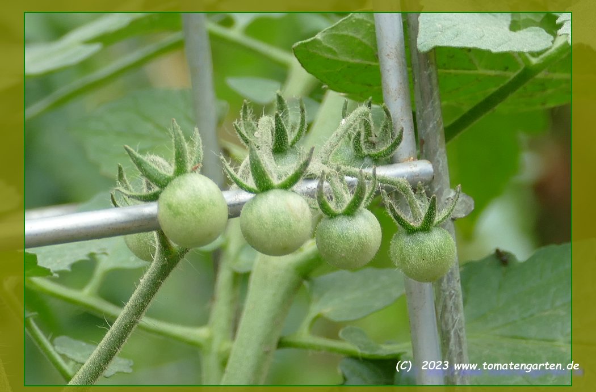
### Compute the depth of the green tomato @ x=276, y=222 in camera coordinates.
Options: 0.189 m | 0.097 m | 0.717 m | 0.368 m
0.189 m

### Depth estimate for the horizontal metal bar, please.
Options: 0.193 m | 0.347 m
0.193 m

### From this vantage point, how far off is the green fruit @ x=192, y=211?
Options: 0.090 m | 0.788 m | 0.382 m | 0.185 m
0.185 m

